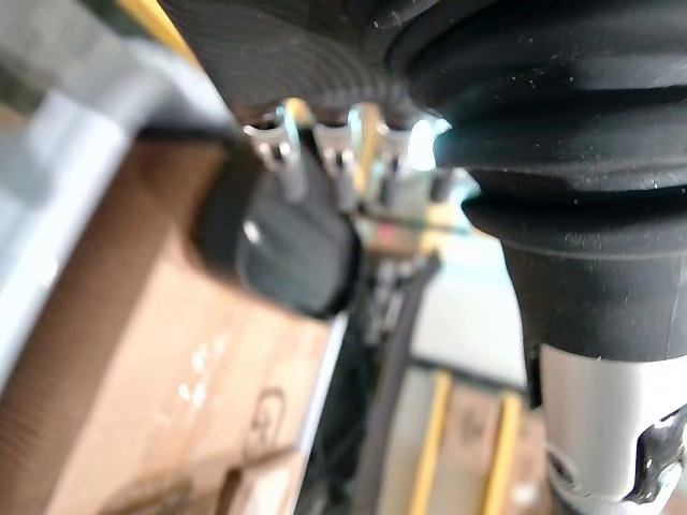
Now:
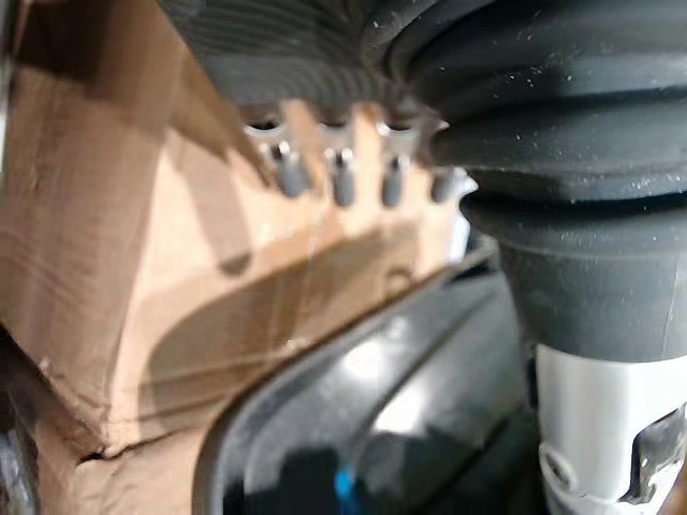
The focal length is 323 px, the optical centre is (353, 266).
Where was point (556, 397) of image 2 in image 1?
on the gripper
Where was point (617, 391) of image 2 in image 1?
on the gripper
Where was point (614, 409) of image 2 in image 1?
on the gripper
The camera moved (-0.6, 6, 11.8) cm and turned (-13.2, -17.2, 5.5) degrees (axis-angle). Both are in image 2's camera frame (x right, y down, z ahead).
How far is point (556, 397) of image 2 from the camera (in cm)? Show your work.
In image 1: it moves with the camera, so can't triangulate
Estimated depth ≈ 6.9 cm
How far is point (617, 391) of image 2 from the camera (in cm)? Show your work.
In image 1: it moves with the camera, so can't triangulate
Estimated depth ≈ 6.0 cm
